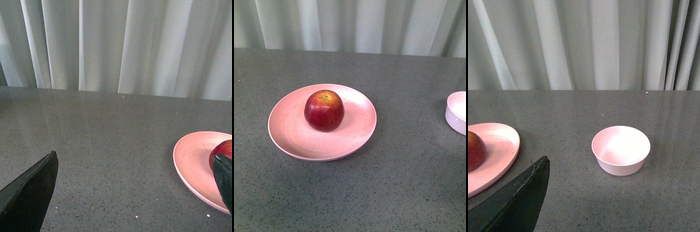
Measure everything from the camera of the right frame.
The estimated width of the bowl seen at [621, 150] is 12.2 cm.
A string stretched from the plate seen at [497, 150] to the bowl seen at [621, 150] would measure 28.5 cm.
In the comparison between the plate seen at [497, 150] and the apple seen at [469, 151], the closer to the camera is the apple.
